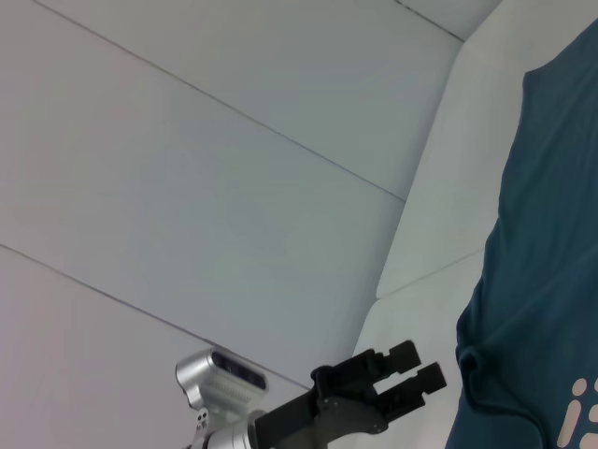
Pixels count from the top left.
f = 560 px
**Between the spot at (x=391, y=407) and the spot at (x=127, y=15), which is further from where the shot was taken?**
the spot at (x=127, y=15)

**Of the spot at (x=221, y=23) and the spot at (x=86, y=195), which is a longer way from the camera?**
the spot at (x=221, y=23)

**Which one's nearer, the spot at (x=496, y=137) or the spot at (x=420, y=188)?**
the spot at (x=496, y=137)

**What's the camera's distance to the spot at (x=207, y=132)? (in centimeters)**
101.3 centimeters

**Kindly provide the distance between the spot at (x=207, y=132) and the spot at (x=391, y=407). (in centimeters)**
67.2 centimeters

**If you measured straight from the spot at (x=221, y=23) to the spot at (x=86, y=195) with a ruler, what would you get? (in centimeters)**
41.4 centimeters

